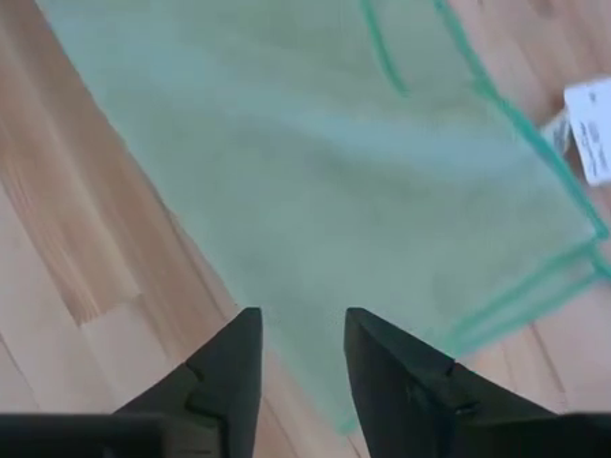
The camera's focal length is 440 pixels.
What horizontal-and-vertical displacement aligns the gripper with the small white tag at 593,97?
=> Right 16.1 cm; up 4.9 cm
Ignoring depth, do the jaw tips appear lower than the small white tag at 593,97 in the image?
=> Yes
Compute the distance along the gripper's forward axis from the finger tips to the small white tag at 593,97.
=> 14.3 cm
